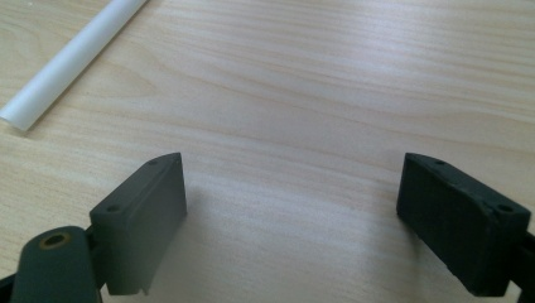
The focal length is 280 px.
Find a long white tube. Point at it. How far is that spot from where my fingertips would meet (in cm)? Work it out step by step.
Where the fingertips would meet: at (288, 167), depth: about 11.2 cm
Long white tube: at (68, 59), depth: about 13.6 cm
Ahead = object depth - fingertip depth = 13.6 - 11.2 = 2.4 cm
Right of the fingertips: about -10.8 cm
Down from the fingertips: about -5.2 cm
Total distance = sqrt(ahead^2 + right^2 + down^2) = sqrt(2.4^2 + (-10.8)^2 + (-5.2)^2) = 12.2 cm
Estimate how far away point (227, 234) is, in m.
0.105
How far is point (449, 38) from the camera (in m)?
0.152
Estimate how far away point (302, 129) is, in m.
0.125
